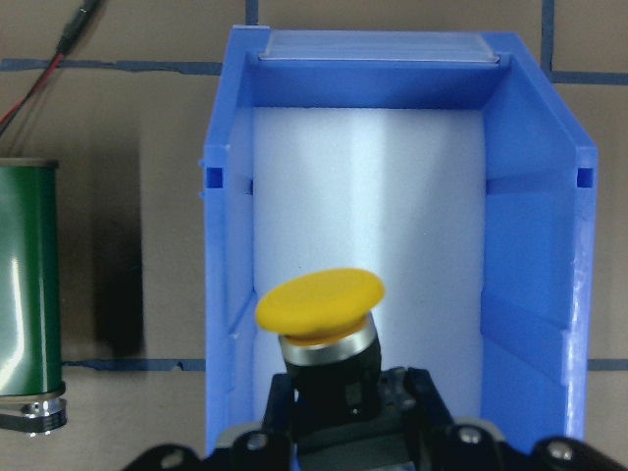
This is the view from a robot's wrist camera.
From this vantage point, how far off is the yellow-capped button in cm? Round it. 14 cm
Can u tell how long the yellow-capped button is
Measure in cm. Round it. 4 cm
